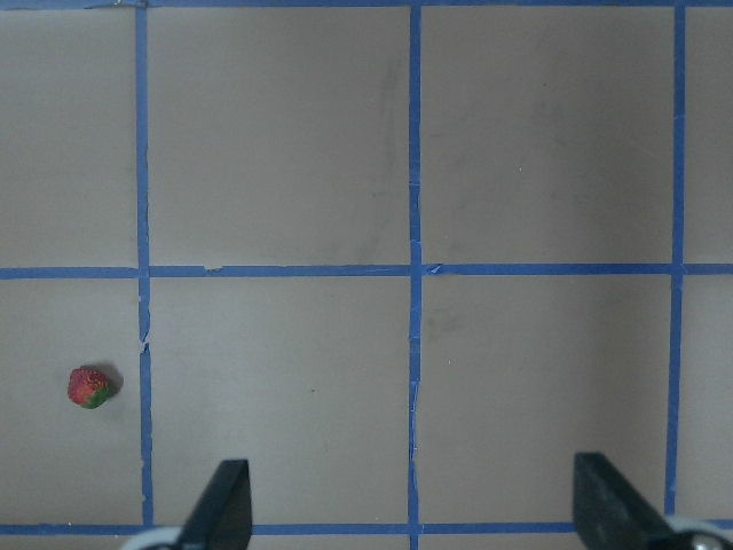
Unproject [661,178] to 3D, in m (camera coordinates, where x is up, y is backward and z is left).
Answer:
(0.088, -0.472, -0.261)

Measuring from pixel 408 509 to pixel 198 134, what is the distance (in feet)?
1.268

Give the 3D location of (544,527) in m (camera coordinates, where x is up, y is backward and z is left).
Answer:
(-0.230, -0.488, -0.162)

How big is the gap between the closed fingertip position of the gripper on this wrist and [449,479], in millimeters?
355

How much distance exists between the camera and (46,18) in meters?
0.462

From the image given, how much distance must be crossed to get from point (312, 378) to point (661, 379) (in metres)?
0.317

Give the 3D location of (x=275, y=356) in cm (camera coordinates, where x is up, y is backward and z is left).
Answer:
(-7.2, -47.9, 8.3)

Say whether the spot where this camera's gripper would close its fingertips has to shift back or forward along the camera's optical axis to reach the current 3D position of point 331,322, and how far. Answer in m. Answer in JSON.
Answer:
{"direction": "forward", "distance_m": 0.317}

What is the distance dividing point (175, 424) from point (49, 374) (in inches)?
4.79

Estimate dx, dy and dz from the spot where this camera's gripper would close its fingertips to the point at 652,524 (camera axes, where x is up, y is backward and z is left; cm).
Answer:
(0.6, 5.0, -4.7)

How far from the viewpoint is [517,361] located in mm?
481

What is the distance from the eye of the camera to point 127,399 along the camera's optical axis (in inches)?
18.88

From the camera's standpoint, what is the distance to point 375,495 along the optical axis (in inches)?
19.14

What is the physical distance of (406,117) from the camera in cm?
46.9

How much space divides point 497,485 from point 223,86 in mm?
434

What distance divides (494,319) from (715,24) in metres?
0.324

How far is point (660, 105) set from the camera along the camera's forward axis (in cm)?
46.9

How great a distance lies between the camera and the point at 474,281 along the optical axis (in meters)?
0.477

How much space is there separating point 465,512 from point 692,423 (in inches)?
8.77

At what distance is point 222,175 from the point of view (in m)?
0.470

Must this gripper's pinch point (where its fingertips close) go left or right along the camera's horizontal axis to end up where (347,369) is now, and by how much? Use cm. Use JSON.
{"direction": "left", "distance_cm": 3.1}

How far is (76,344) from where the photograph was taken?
47.6 centimetres
